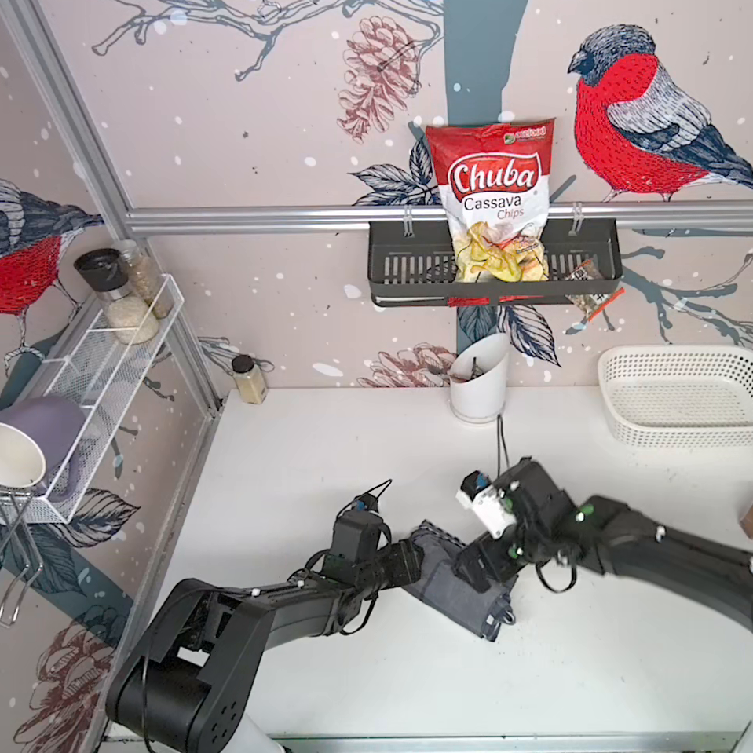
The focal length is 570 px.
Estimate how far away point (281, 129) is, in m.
0.873
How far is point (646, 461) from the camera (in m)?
1.111
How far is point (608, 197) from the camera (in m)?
0.972
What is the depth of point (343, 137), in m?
0.887
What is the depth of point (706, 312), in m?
1.155
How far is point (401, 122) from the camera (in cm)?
87.4
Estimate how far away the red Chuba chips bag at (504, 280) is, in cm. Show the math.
Real size ≈ 13.7 cm
Opposite edges: (461, 280), (547, 279)
Size in the image = sqrt((547 - 461)^2 + (280 - 279)^2) = 86 px
Depth = focal length * real size / size in the image = 570 * 13.7 / 86 = 90.8 cm
